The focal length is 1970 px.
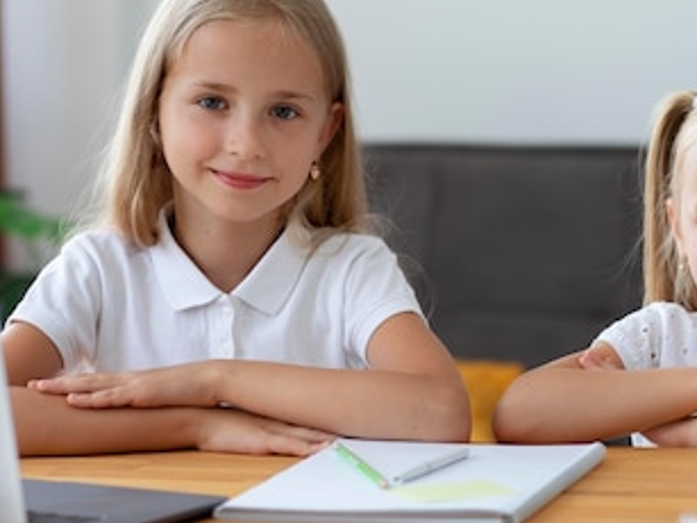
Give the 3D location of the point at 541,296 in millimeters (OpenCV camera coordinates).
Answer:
(352, 64, 3578)

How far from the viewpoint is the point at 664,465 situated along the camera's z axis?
155 centimetres

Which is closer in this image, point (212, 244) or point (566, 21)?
point (212, 244)

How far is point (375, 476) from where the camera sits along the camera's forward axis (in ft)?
4.72

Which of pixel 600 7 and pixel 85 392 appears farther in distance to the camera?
pixel 600 7

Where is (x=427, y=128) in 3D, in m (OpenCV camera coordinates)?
(0.17, -0.28, 4.16)

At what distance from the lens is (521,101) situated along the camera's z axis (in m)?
4.07

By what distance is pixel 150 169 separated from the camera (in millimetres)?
1995

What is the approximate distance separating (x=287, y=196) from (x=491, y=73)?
2.22 metres

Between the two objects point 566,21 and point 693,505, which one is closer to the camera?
point 693,505

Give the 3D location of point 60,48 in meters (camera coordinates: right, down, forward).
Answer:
(-0.64, -0.47, 4.42)

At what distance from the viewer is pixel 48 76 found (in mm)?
4418

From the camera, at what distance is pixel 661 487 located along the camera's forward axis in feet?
4.73

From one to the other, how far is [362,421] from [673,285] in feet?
1.53

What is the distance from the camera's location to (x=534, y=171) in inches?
142

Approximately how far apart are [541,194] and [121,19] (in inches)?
49.0

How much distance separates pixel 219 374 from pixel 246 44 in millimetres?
352

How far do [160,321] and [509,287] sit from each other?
5.66ft

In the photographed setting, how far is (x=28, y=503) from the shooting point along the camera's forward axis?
1.41 m

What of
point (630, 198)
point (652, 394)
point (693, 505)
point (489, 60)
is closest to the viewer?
point (693, 505)

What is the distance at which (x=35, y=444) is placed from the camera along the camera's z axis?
1667 millimetres

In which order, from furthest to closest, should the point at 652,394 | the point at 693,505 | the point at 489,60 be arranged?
1. the point at 489,60
2. the point at 652,394
3. the point at 693,505

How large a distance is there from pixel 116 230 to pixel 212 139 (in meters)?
0.17
